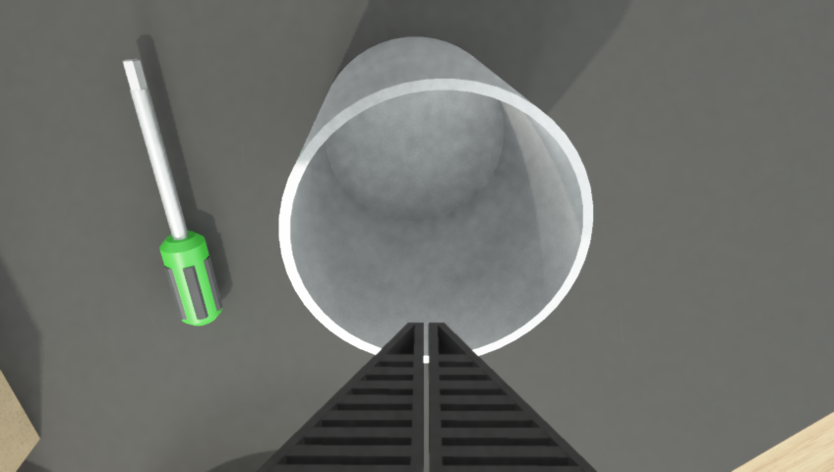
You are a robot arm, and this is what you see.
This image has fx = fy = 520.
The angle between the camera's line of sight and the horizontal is 63°.
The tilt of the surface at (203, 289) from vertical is 36°.
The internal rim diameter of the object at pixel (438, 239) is 0.071 m.
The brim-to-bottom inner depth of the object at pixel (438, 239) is 0.089 m.
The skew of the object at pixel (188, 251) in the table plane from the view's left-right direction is 87°.
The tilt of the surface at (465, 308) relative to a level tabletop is 90°.
